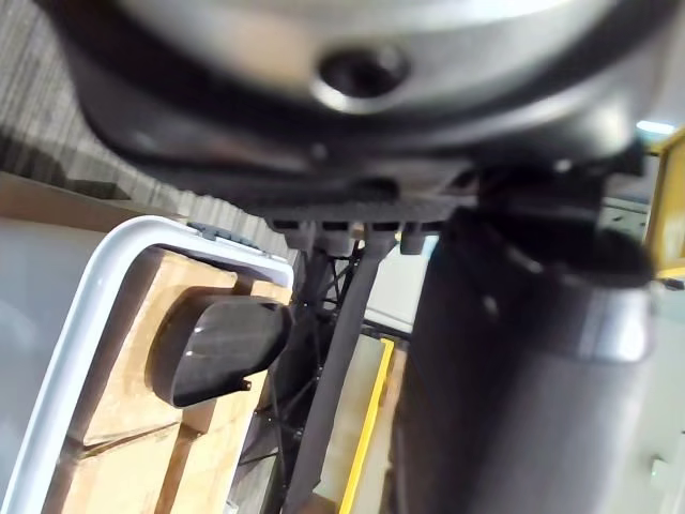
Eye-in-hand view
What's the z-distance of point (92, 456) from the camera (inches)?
The depth is 13.4 inches.
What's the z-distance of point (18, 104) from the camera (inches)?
The depth is 23.3 inches.
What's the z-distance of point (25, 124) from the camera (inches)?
The depth is 24.1 inches.
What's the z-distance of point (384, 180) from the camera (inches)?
The depth is 2.2 inches.
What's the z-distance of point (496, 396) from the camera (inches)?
The depth is 1.8 inches.
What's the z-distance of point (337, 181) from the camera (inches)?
The depth is 2.3 inches.
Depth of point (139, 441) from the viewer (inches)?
Estimated at 15.7 inches.
